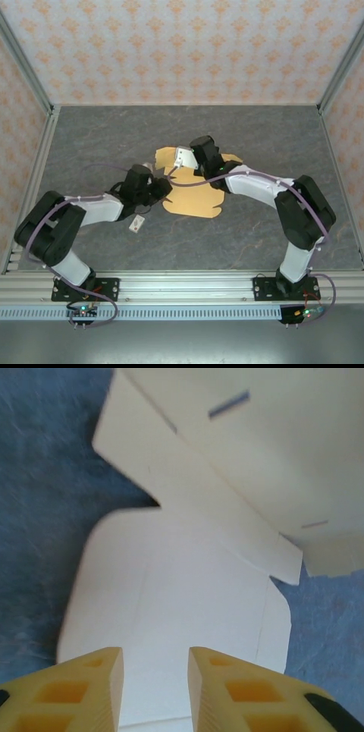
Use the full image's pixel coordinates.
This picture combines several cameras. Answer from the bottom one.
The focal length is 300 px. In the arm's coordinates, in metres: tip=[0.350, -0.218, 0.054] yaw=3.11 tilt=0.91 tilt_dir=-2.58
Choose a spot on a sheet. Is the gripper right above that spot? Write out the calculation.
Sheet: pixel (171, 588)
Where the gripper would land: (80, 635)
Offset right in the image ≈ 0.056 m
Offset up in the image ≈ 0.015 m
Image right, in the arm's axes = (cos(yaw), sin(yaw)) = (cos(3.11), sin(3.11)) = (-1.000, 0.032)
Image up, in the arm's axes = (-sin(yaw), cos(yaw)) = (-0.032, -1.000)
Move = offset right × image right + offset up × image up = 0.056 × (-1.000, 0.032) + 0.015 × (-0.032, -1.000) = (-0.056, -0.013) m
New position = tip + move = (0.350, -0.218) + (-0.056, -0.013) = (0.294, -0.231) m
Distance to move = √((-0.056)² + (-0.013)²) = 0.057 m
Lined up (within 0.02 m)? 0.057 ≥ 0.02, so no
